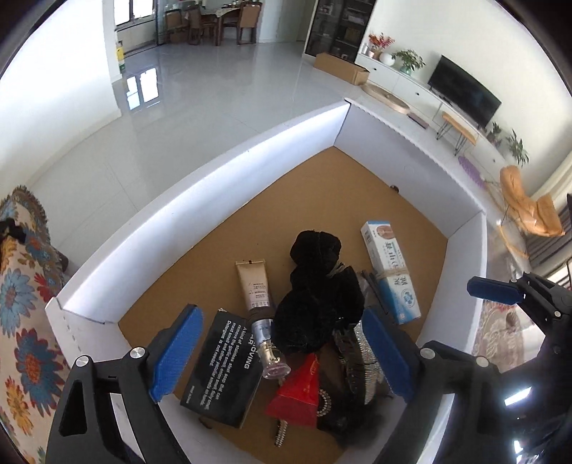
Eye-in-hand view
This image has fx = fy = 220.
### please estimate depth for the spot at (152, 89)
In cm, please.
152.9 centimetres, roughly.

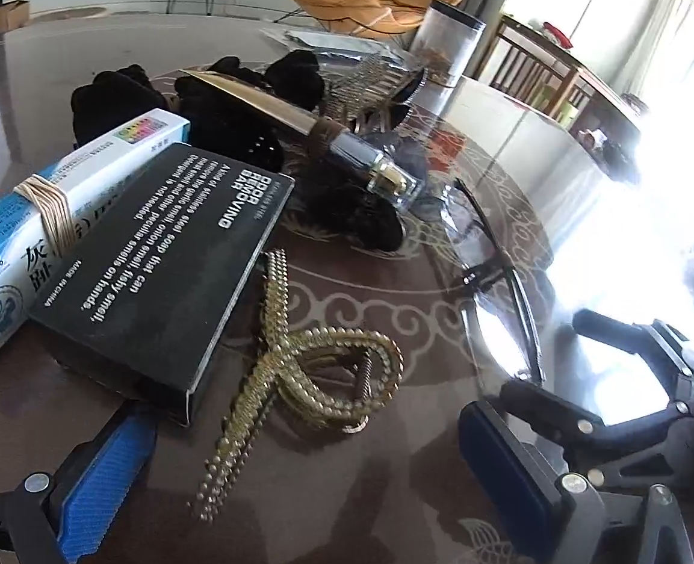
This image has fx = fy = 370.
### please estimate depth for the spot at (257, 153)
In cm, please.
18.4 centimetres, roughly.

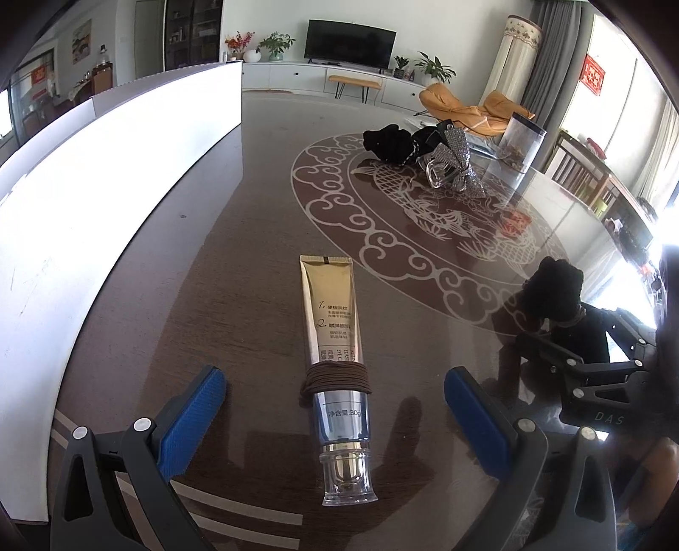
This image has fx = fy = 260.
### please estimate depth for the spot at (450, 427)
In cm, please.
11.6 centimetres, roughly.

